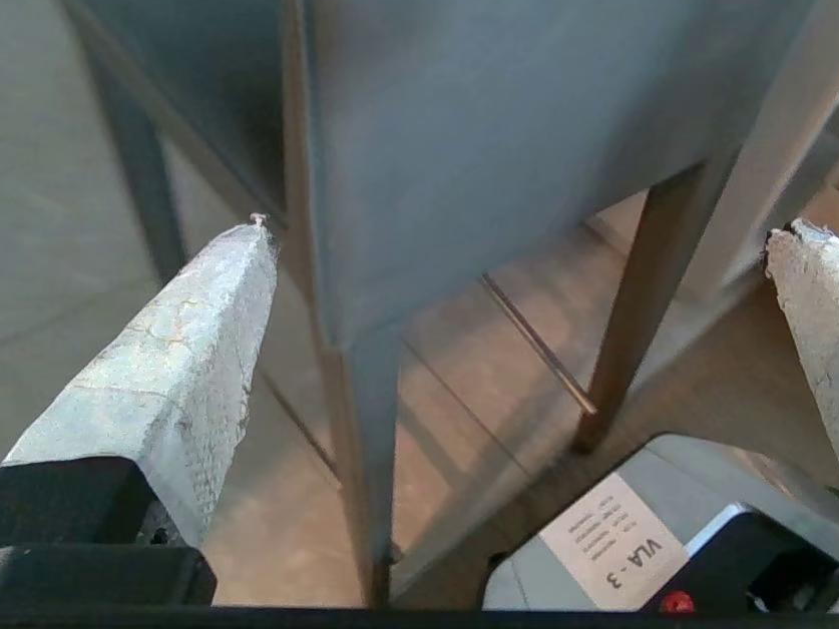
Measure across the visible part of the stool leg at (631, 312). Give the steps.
Real span ≈ 4.8 cm
Edges: (613, 307), (660, 322)
Span in the image = √((660 − 613)² + (322 − 307)²) = 49 px
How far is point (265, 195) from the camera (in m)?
0.369
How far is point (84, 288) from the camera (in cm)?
96.7
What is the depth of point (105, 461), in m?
0.074
